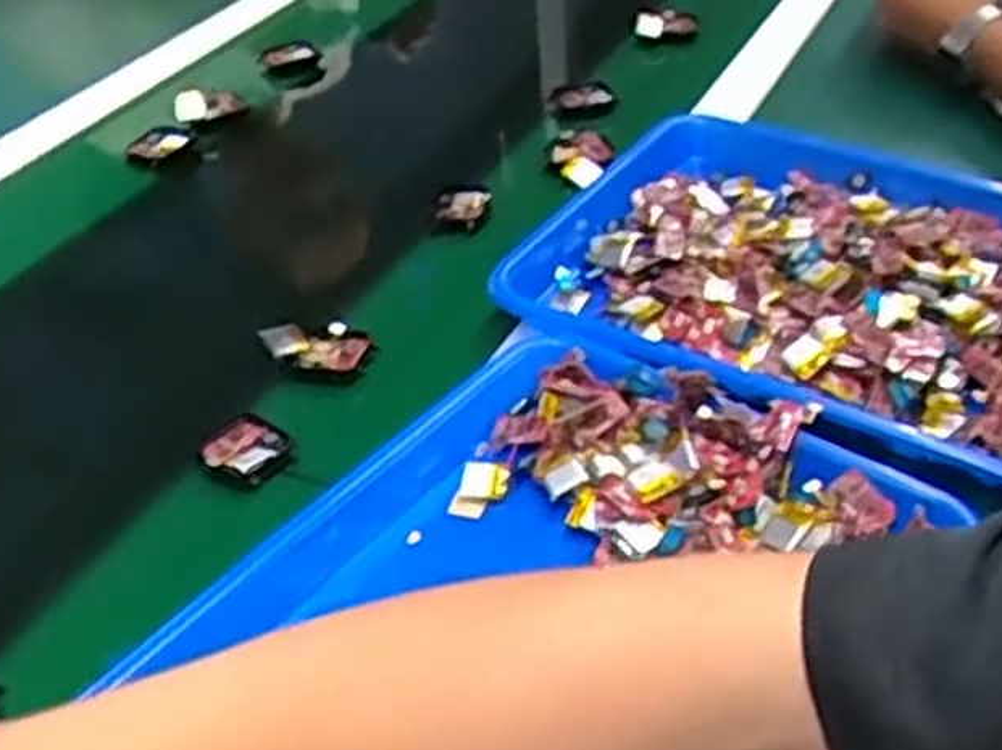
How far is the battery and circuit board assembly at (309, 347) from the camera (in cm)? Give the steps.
Endpoints: (267, 352), (376, 347)
Real size ≈ 6.0 cm
Apparent size = √((376 - 267)² + (352 - 347)²) = 109 px
Focal length ≈ 1170 px
Distance = focal length × real size / apparent size = 1170 × 6.0 / 109 = 64.4 cm
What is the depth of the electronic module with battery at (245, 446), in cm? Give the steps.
Endpoints: (216, 478), (280, 428)
Real size ≈ 4.0 cm
Apparent size = √((280 - 216)² + (478 - 428)²) = 81 px
Distance = focal length × real size / apparent size = 1170 × 4.0 / 81 = 57.8 cm
